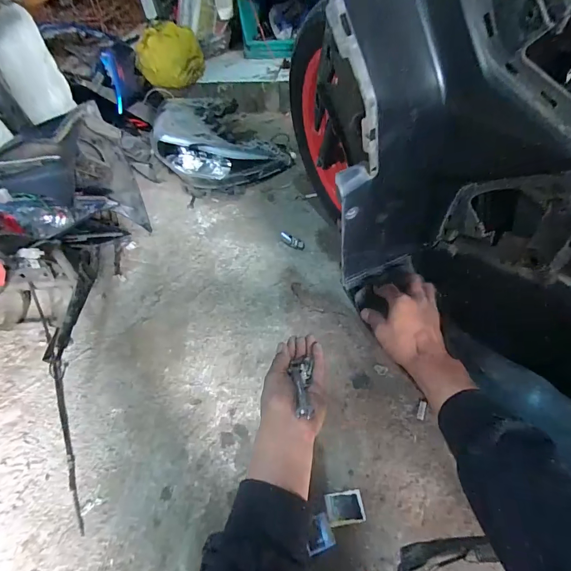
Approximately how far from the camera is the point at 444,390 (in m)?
0.358

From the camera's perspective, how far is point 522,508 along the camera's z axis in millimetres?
242

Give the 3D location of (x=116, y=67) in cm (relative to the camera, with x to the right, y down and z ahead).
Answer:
(-59.0, -76.4, 126.0)

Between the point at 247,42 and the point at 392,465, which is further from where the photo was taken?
the point at 247,42

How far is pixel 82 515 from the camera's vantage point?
610mm

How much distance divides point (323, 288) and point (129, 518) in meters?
0.583

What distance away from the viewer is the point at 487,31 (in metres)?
0.283

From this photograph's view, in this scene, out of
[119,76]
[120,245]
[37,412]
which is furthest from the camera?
[119,76]

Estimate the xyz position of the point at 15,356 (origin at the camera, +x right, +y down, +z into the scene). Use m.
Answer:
(-0.607, 0.159, 0.808)

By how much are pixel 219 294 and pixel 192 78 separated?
0.963 meters

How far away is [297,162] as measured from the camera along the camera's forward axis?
115.2 cm

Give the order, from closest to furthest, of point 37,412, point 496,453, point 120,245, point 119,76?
point 496,453 < point 37,412 < point 120,245 < point 119,76

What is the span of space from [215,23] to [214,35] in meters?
0.065

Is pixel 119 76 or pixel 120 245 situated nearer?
pixel 120 245

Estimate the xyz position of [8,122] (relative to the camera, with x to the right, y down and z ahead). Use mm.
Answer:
(-615, -362, 799)

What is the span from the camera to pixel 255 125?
1.397 metres

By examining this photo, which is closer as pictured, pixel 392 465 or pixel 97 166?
pixel 392 465

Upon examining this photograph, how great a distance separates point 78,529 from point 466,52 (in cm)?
82.8

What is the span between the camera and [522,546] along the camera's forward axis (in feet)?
0.770

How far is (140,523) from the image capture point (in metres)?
0.596

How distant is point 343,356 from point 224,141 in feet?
2.412

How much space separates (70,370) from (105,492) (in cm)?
27.3

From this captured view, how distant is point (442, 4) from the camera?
282 mm
